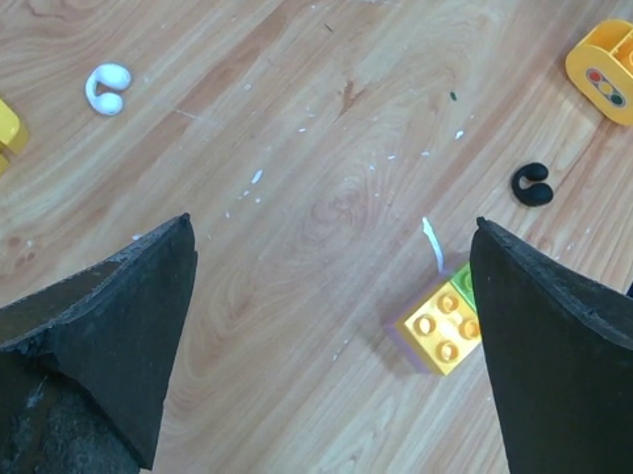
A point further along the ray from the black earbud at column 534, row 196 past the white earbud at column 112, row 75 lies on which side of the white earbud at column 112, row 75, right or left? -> left
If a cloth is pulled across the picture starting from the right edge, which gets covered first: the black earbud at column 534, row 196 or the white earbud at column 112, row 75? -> the black earbud
